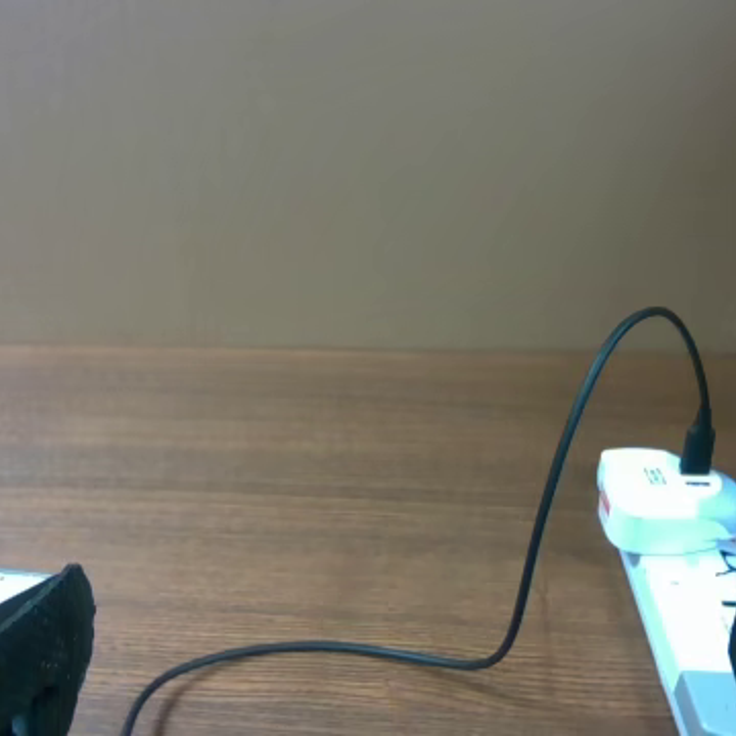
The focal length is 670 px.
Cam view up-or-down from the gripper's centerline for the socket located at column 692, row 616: down
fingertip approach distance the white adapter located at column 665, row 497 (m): 0.211
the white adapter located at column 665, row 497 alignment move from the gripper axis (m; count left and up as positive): -0.128, -0.132
